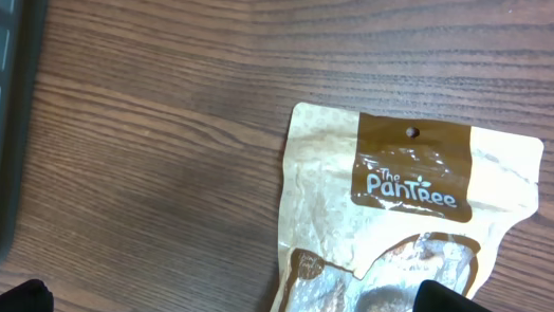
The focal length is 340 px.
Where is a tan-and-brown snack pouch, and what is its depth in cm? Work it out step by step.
Position in the image: (409, 193)
Edges: (278, 232), (491, 268)
Span in pixels = sqrt((491 - 278)^2 + (268 - 232)^2) = 216 px
Real span: about 13.7 cm
Depth = focal length * real span / span in pixels = 340 * 13.7 / 216 = 21.6 cm
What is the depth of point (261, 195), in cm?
24.8
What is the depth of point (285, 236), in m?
0.238
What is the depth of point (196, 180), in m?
0.256
